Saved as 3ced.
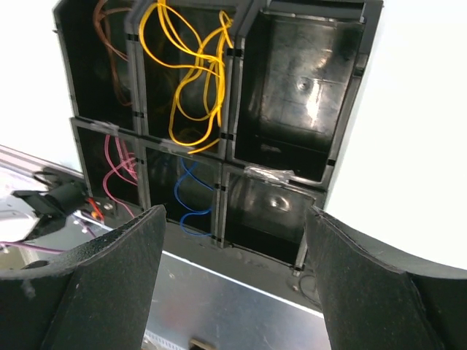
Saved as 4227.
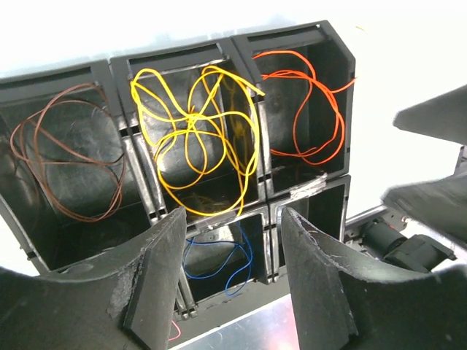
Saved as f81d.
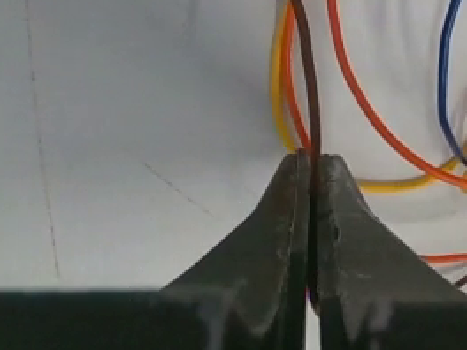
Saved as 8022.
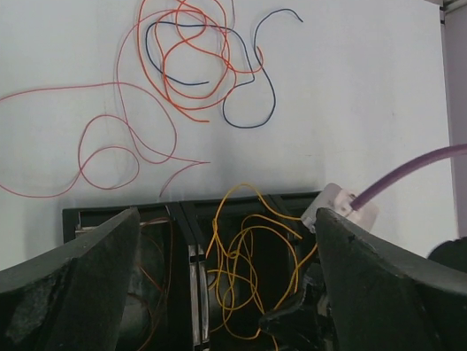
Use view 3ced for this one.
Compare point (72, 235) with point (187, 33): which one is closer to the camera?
Between point (72, 235) and point (187, 33), the one more in the foreground is point (187, 33).
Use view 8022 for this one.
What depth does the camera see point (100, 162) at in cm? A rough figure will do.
Point (100, 162) sits 38 cm from the camera.
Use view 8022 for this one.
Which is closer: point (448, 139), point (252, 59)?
Looking at point (448, 139) and point (252, 59), the camera sits closer to point (252, 59).
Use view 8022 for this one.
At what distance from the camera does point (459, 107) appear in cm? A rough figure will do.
In camera coordinates, point (459, 107) has a depth of 76 cm.
